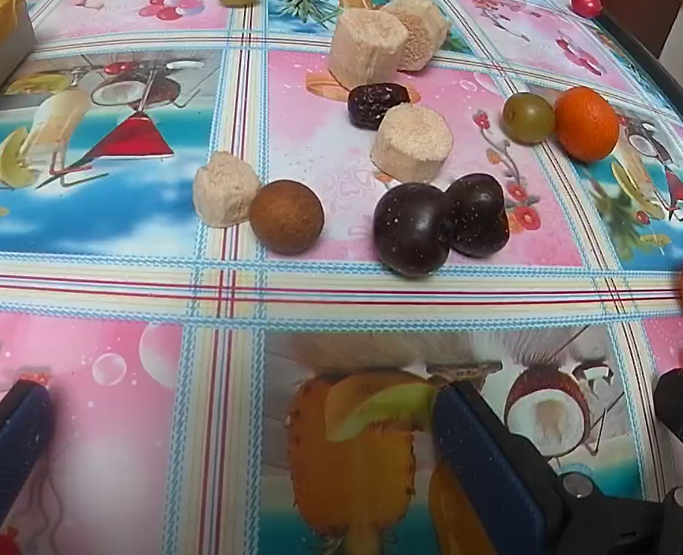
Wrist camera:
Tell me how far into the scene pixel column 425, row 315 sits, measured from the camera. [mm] ~137 mm.
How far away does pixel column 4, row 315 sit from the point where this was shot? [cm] ~10.9 cm.
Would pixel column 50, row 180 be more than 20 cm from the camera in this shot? Nope.
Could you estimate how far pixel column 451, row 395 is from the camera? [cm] ~10.8 cm.
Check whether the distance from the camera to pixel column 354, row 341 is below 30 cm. Yep.
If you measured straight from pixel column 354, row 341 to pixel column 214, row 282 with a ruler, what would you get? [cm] ~4.4 cm.
